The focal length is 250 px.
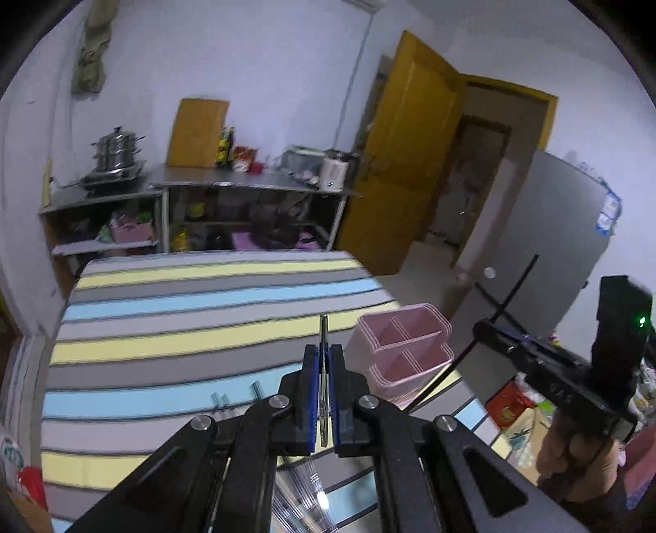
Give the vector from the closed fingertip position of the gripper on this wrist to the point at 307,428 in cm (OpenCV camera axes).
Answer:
(-0.5, 1.1, -5.9)

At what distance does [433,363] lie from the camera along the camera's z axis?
36.8 cm

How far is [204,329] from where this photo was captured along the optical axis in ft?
1.326

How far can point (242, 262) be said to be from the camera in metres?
0.605

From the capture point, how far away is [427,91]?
1.250 m

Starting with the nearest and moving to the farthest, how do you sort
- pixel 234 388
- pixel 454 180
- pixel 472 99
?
pixel 234 388 → pixel 472 99 → pixel 454 180

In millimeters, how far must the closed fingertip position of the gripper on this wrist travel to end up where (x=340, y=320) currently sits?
395

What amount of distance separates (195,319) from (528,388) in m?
1.470

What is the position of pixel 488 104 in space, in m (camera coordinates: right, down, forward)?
(2.024, -2.242, 1.995)

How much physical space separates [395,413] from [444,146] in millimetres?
2171

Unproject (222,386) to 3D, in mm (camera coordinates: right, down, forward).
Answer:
(-151, 148, 329)

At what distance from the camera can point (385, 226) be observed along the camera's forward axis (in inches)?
74.11

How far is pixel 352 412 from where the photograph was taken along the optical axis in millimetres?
77

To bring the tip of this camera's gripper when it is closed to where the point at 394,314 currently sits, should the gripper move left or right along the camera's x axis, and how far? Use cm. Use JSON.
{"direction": "right", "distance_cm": 10.3}

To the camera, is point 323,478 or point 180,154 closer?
point 323,478

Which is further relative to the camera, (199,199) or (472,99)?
(472,99)

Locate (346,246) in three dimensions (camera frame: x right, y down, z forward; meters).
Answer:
(0.159, -0.286, 1.809)

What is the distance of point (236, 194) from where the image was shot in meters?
1.444

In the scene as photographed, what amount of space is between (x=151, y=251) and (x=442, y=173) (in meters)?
3.399

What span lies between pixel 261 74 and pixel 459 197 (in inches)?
132.42

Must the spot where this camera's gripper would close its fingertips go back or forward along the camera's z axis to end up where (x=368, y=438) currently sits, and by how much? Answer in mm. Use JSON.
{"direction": "back", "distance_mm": 63}

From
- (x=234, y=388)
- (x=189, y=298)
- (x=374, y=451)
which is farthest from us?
(x=189, y=298)

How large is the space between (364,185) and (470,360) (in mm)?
1257

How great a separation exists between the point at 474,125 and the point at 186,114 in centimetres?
335.2

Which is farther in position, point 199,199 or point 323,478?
point 199,199

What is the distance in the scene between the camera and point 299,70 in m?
1.182

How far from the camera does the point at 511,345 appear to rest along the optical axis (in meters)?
0.154
